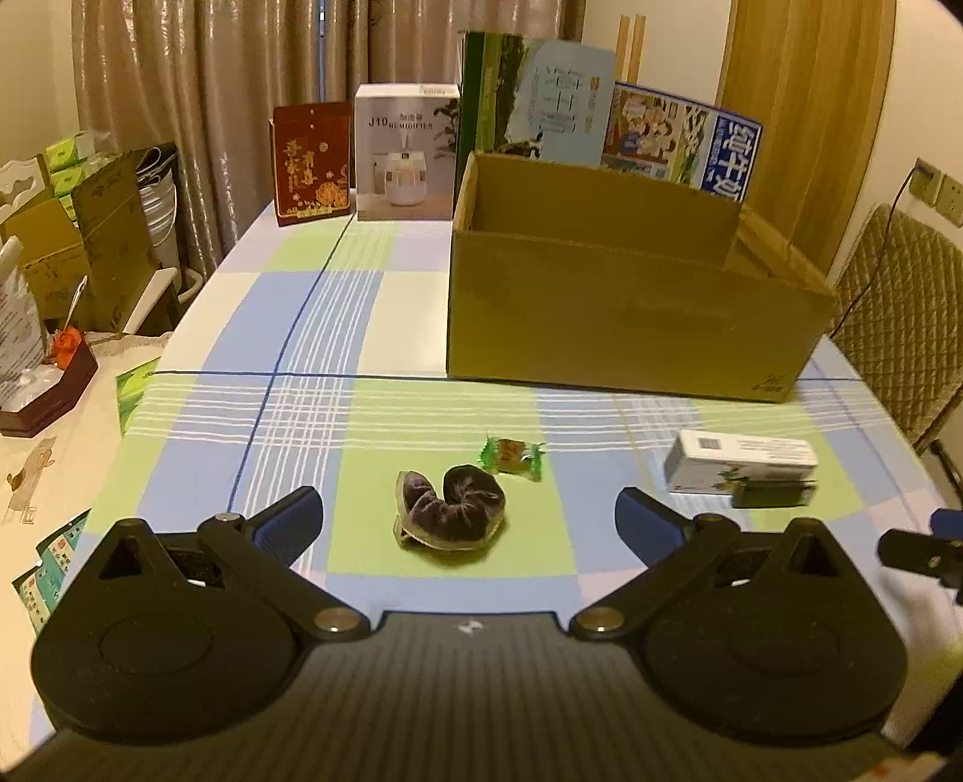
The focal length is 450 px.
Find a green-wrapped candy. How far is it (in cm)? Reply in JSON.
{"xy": [512, 456], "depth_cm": 29.8}
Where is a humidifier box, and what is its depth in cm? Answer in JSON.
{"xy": [405, 154], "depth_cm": 52.6}
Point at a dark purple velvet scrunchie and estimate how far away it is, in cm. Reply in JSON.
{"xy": [449, 509], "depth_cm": 23.2}
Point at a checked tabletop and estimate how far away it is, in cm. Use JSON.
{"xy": [301, 337], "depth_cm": 39.3}
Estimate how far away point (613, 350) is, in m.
0.339
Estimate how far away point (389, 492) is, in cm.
28.3
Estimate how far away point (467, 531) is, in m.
0.230
